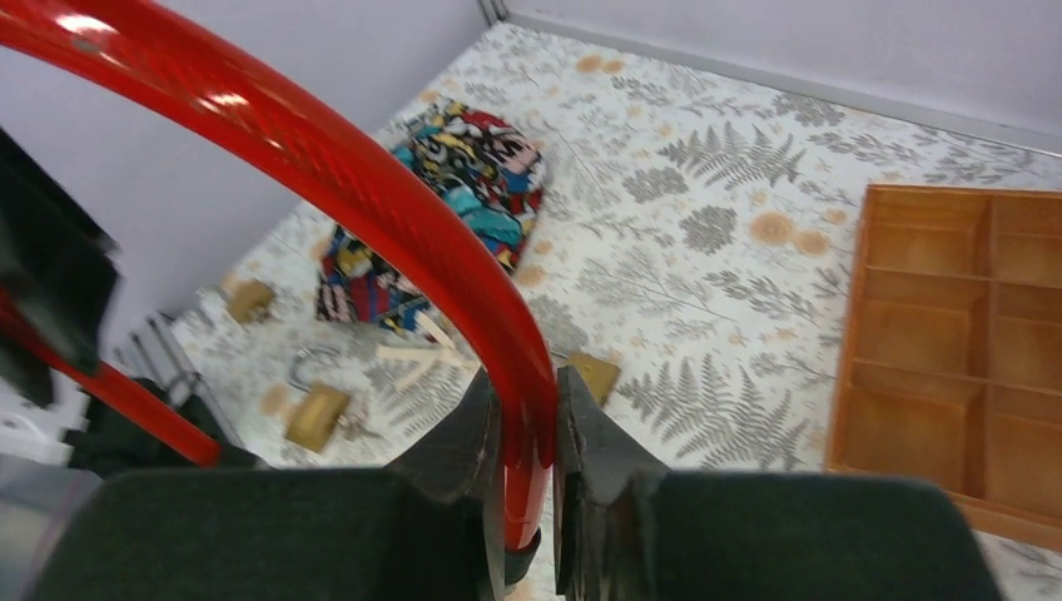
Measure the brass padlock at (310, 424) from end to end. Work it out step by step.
Real size ≈ 6.6 cm
Opposite edges: (299, 445), (331, 388)
Size in pixels = √((331 − 299)² + (445 − 388)²) = 65 px
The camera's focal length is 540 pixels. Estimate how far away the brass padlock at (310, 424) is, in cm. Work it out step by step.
Distance from the camera = focal length × real size ÷ size in pixels = 540 × 6.6 ÷ 65 = 54.8 cm
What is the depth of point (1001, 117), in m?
0.513
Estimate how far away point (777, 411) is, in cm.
44.2
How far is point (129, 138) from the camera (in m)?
0.673
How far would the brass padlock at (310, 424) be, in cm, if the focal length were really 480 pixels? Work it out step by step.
Distance from the camera = focal length × real size ÷ size in pixels = 480 × 6.6 ÷ 65 = 48.7 cm
